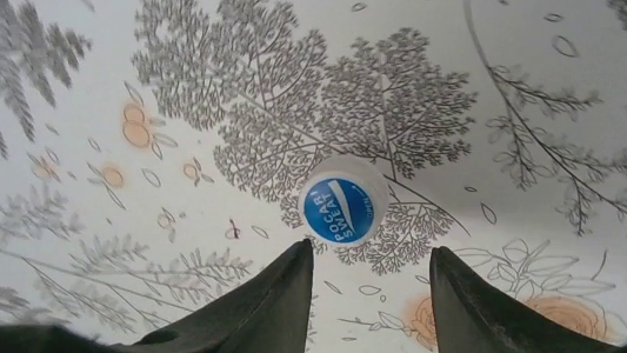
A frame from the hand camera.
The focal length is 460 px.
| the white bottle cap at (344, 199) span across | 2.8 cm. |
